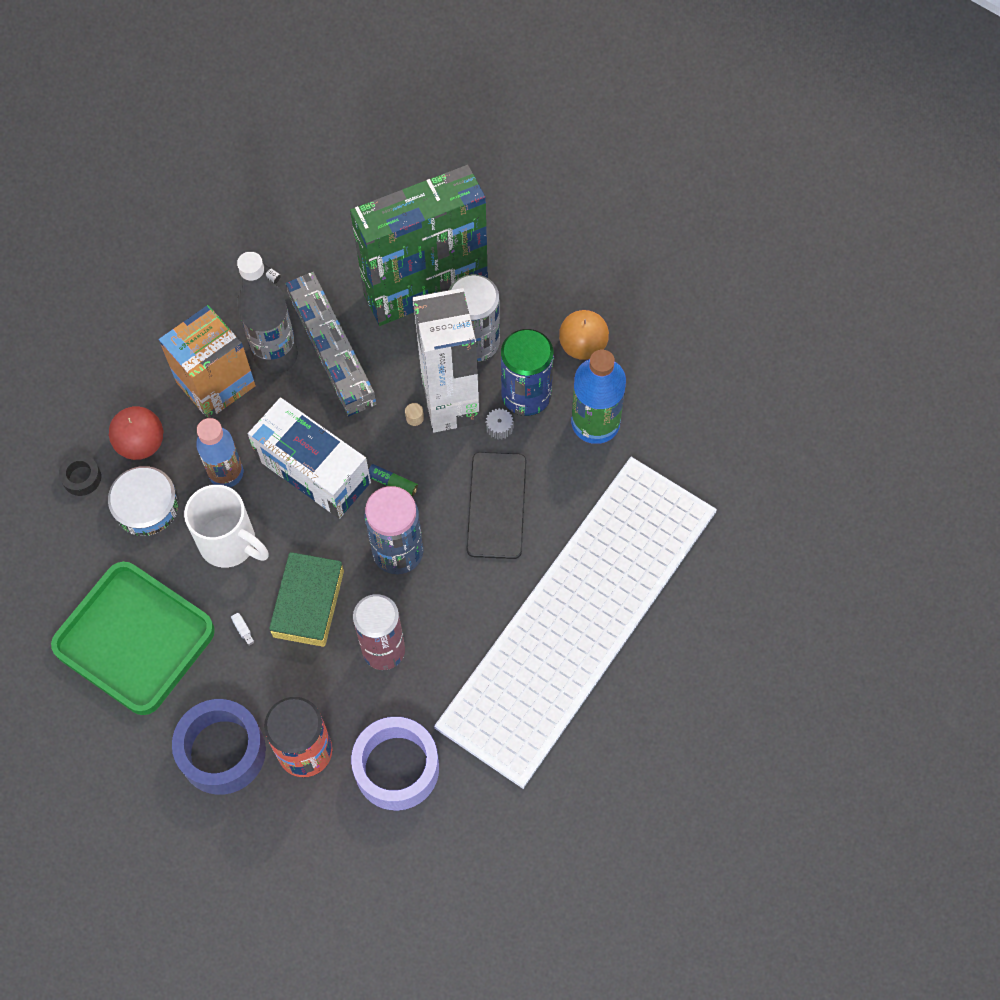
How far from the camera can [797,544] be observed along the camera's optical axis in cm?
206.6

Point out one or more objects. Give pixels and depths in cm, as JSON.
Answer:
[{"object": "battery", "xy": [392, 479], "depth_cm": 208.7}]

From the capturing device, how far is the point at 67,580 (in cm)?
205.5

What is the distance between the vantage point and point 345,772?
1.955 m

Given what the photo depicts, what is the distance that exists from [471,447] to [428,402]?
8.4cm

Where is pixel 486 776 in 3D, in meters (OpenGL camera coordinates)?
(-0.016, -0.330, -1.952)

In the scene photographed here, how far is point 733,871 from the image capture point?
190.5 centimetres

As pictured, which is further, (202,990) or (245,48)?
(245,48)

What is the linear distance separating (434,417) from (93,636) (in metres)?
0.506

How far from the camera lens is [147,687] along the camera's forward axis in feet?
6.547

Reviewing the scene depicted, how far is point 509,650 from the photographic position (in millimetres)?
1996

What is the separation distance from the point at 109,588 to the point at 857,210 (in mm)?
1131

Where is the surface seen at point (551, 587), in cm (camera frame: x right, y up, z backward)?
(6.4, -10.9, -202.8)

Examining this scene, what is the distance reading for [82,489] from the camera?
2085mm

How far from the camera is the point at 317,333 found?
2.149 meters

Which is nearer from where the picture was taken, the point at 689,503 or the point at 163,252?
the point at 689,503

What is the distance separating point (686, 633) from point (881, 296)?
55.7cm
